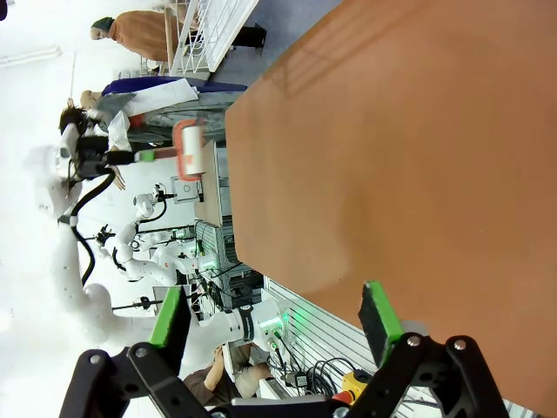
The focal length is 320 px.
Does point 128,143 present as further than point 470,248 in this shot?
Yes

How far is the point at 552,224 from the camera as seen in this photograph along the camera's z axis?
227 mm

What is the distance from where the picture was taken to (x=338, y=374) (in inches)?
31.53

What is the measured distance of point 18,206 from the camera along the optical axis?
8.830 feet

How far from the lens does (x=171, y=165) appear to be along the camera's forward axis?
335.7 cm

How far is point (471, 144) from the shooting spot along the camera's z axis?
312 mm

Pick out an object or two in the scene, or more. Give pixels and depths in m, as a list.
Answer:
- worktop (418, 157): 0.392 m
- roller (190, 151): 0.654 m

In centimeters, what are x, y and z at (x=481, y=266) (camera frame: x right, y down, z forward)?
(23.8, 6.1, 31.4)

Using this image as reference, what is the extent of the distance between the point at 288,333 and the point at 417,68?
953mm

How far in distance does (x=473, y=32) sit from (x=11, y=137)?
409.8cm

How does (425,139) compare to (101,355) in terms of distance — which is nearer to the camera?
(101,355)

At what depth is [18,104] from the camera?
2.60m

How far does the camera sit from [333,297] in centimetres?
62.2

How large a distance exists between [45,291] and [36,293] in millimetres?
125

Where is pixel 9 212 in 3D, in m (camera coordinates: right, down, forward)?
(-3.069, -0.026, 2.635)

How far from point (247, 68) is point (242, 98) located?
213.2cm

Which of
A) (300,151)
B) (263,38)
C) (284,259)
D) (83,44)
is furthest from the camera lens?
(83,44)

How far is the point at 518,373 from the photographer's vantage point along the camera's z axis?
25.5 centimetres
